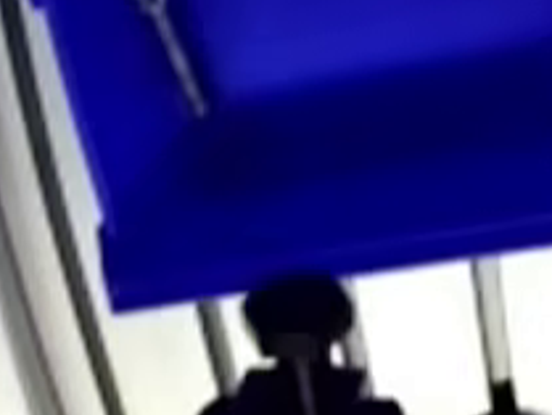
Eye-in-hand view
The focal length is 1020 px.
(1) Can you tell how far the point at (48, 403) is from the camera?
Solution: Roughly 39.1 cm from the viewpoint.
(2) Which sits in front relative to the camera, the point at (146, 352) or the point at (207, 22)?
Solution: It's the point at (207, 22).
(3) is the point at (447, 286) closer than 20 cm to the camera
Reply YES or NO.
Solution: NO
